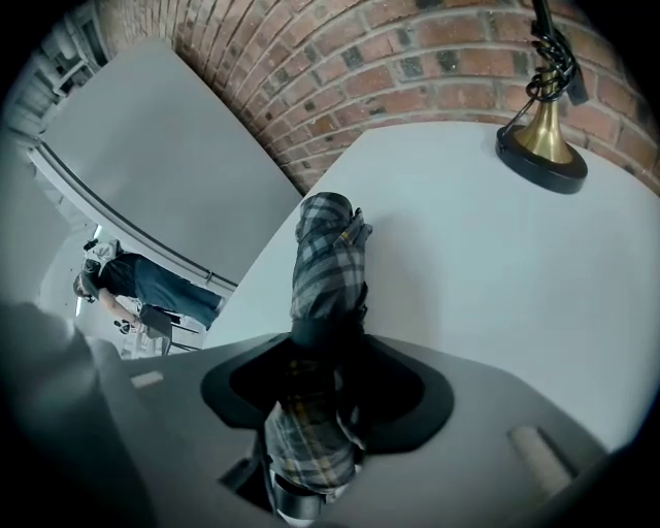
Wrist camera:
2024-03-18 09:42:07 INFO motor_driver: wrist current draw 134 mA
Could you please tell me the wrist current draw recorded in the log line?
134 mA
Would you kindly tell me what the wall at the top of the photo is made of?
Red brick
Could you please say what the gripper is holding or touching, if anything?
A folded plaid fabric item
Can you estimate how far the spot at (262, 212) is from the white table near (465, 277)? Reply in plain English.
About 62.5 centimeters.
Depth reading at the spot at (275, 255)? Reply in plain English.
23.7 centimeters, roughly.
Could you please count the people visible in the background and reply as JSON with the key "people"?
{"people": 1}
